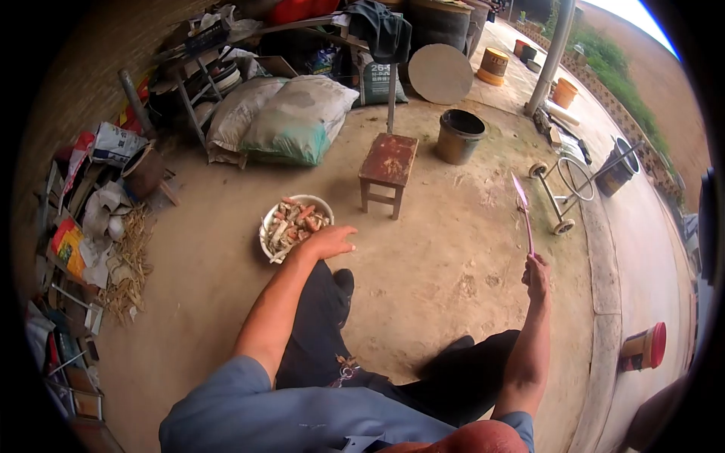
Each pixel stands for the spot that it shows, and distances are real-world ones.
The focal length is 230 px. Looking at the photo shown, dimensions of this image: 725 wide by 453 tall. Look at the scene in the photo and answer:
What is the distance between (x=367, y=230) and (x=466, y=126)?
0.802m

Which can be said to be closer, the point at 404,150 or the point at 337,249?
the point at 337,249

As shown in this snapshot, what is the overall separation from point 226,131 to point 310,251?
4.077 ft

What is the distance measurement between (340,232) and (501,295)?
2.861 ft

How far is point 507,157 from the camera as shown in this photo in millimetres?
1336

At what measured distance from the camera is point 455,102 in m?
1.637

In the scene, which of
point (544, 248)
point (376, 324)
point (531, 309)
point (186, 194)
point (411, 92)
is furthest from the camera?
point (411, 92)

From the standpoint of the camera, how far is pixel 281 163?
4.365 ft

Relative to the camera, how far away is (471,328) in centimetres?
86.4

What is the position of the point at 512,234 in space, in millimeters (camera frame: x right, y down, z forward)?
(800, 36, 1073)

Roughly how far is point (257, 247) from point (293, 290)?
79.0cm

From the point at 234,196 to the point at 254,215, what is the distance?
9.71 inches

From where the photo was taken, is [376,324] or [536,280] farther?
[376,324]

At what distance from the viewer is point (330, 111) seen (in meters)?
1.184

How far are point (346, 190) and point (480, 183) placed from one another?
77.6 centimetres

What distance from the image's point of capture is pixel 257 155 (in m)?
1.289

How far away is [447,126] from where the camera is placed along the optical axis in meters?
1.111

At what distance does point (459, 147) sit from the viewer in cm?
113.8

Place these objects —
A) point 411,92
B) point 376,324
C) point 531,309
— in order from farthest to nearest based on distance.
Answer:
point 411,92
point 376,324
point 531,309

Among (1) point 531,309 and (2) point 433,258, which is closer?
(1) point 531,309

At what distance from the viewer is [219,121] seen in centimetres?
120.3

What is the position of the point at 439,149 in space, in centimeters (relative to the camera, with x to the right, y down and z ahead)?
(44.5, -46.3, 126.0)

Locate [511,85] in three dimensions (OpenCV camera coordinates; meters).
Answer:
(1.633, -1.579, 1.826)
